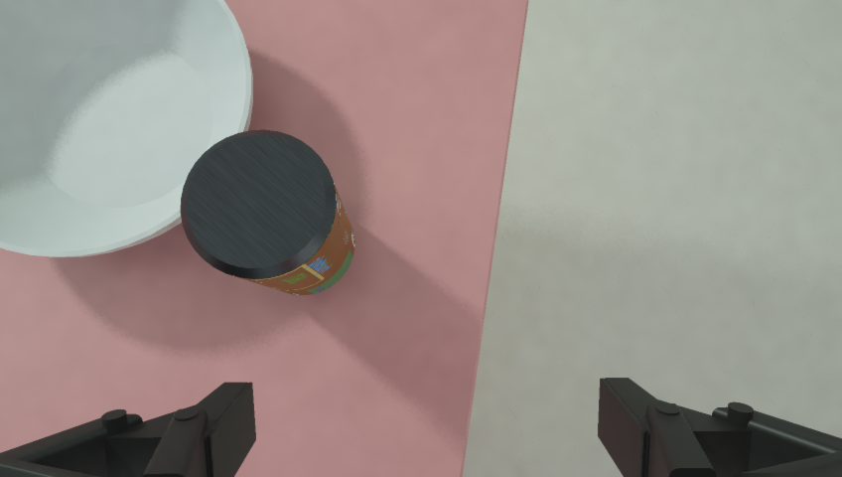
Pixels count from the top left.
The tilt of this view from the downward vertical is 10°.
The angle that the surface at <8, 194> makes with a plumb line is 43°.
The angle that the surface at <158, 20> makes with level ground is 42°.
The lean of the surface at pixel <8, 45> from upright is 42°.
